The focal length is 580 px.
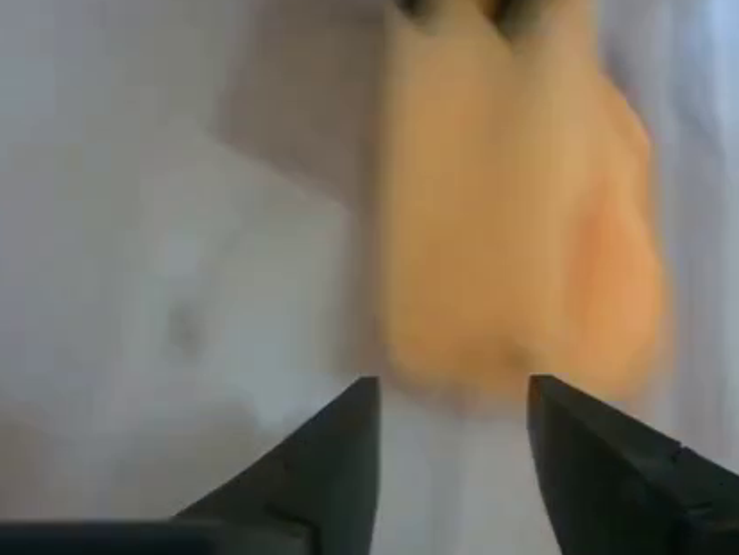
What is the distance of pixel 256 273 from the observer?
5.73 inches

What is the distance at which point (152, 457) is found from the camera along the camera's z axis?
0.404ft

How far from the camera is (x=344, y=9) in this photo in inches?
7.21

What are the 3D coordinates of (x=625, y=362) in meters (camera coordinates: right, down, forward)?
(0.083, 0.027, 0.181)

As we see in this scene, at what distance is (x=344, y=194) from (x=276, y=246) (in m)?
0.027

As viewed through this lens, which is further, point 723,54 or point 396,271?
point 723,54

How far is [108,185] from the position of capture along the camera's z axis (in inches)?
5.32

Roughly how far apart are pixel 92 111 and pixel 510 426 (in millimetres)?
138

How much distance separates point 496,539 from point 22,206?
0.467 feet

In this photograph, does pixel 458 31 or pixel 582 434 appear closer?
pixel 582 434

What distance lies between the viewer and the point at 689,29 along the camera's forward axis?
288 millimetres

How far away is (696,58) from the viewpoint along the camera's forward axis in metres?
0.283

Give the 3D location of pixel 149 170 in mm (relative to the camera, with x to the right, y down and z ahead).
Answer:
(-52, -25, 140)

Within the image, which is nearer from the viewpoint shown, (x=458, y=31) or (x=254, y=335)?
(x=254, y=335)

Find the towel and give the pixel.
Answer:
(514, 240)

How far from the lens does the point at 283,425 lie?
0.452 ft

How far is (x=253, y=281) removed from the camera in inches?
5.69

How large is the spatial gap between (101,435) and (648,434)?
0.340 ft
